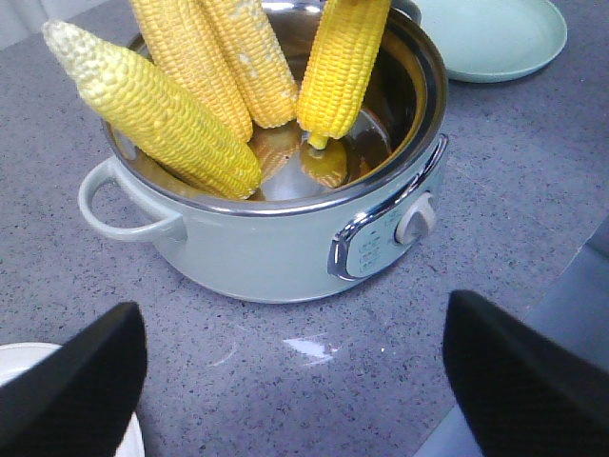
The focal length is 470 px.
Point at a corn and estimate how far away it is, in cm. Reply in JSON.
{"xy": [131, 94], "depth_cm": 25.6}
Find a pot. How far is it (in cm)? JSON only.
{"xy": [305, 240], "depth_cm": 28.3}
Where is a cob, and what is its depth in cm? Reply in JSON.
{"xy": [176, 30], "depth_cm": 33.2}
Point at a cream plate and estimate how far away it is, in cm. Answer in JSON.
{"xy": [17, 356], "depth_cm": 33.2}
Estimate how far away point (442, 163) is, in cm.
31.7
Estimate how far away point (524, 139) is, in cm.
46.8
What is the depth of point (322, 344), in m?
0.354
